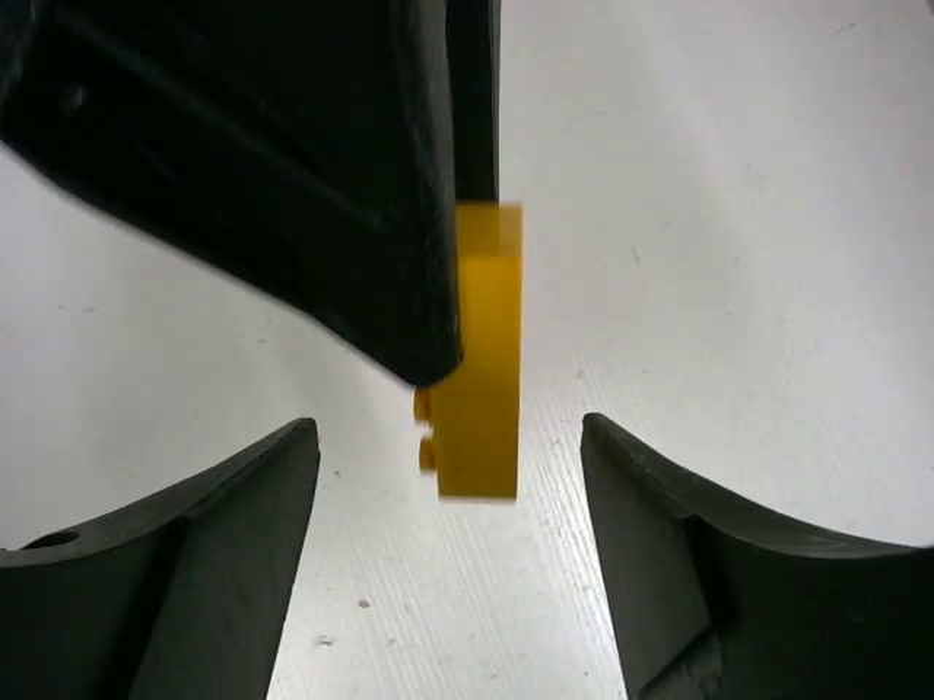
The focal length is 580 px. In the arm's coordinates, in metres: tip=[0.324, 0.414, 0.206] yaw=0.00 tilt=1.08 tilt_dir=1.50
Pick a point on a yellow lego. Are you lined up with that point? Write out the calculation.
Yellow lego: pixel (469, 411)
Going straight down, the gripper lands at: (449, 428)
Offset right in the image ≈ 0.002 m
Offset up in the image ≈ 0.001 m
Image right, in the arm's axes = (cos(yaw), sin(yaw)) = (cos(0.00), sin(0.00)) = (1.000, 0.000)
Image up, in the arm's axes = (-sin(yaw), cos(yaw)) = (0.000, 1.000)
Move = offset right × image right + offset up × image up = 0.002 × (1.000, 0.000) + 0.001 × (0.000, 1.000) = (0.002, 0.001) m
Target = tip + move = (0.324, 0.414) + (0.002, 0.001) = (0.326, 0.415) m
Length of the move = √(0.002² + 0.001²) = 0.002 m
Lined up (within 0.02 m)? 0.002 < 0.02, so yes
